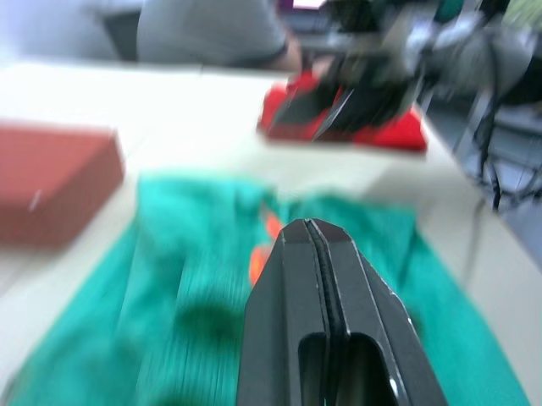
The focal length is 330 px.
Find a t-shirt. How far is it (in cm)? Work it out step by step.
Location: (198, 31)
Opposite edges: (138, 32), (284, 32)
Apparent size = 284 − 138 = 146 px
True size ≈ 38.7 cm
Distance = focal length × true size / apparent size = 330 × 38.7 / 146 = 87.5 cm
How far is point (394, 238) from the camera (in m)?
0.256
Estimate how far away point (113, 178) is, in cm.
32.3
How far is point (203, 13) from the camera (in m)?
0.827
